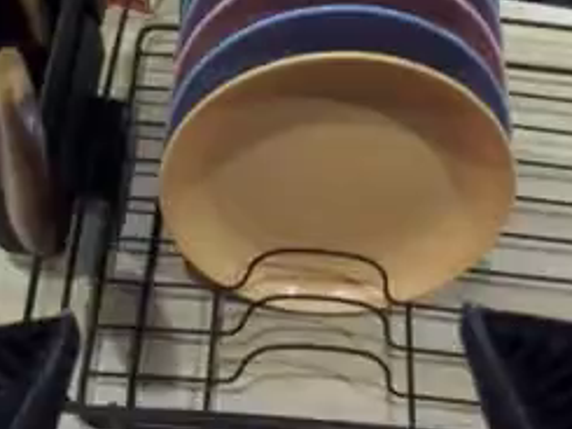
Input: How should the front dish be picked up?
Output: Grip its rim and lift it up
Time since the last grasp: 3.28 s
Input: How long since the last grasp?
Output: 3.28 s
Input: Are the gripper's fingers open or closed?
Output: Open
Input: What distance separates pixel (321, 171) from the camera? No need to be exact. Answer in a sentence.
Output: I'd estimate 437 mm.
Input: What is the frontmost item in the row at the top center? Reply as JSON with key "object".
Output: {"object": "plate"}
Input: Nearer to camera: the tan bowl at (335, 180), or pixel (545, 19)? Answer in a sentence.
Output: Pretty sure it's the tan bowl at (335, 180).
